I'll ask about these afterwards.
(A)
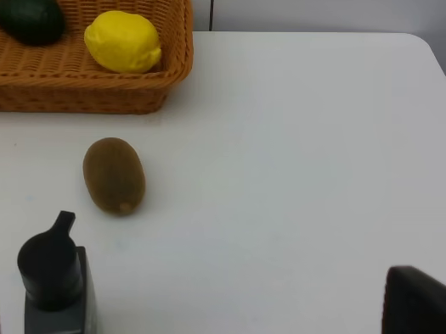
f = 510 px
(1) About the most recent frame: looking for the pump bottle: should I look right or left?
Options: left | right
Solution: left
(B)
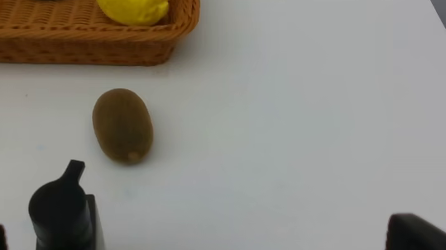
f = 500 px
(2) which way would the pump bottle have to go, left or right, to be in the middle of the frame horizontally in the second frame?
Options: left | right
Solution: right
